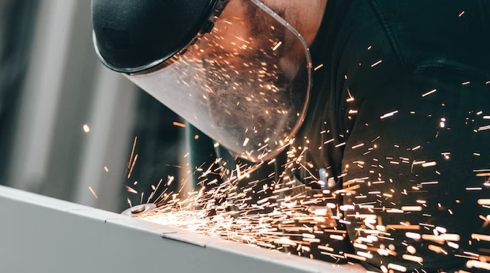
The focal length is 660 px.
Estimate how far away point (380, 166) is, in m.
0.661
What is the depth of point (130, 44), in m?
0.620
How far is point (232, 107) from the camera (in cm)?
70.3
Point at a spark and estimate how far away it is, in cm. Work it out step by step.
Position in the image: (132, 152)
Edge pixels: (128, 168), (136, 136)
Size in pixels = sqrt((136 - 128)**2 + (168 - 136)**2) = 33 px
Real size ~ 5.0 cm
Distance from the camera = focal length * real size / size in pixels = 660 * 5.0 / 33 = 100.0 cm
